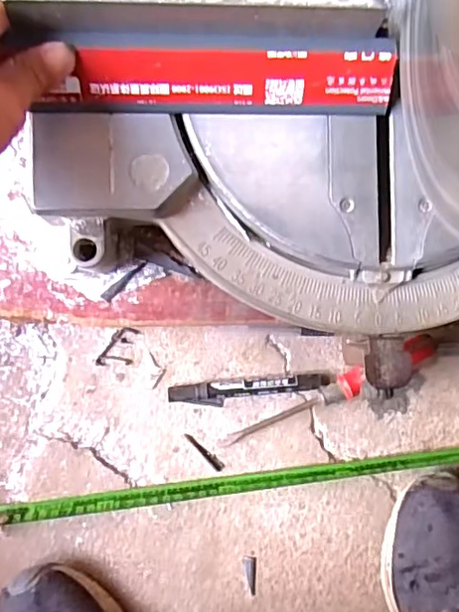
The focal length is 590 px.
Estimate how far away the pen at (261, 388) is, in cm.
49.1
